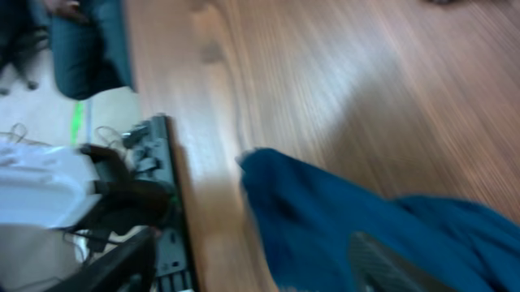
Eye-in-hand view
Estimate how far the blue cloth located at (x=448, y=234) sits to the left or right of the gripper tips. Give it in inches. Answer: Right: 7.9 in.
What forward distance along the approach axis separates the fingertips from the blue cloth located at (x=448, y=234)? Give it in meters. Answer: 0.141 m.
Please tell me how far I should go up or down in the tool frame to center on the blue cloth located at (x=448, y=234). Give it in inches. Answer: Down: 5.1 in.
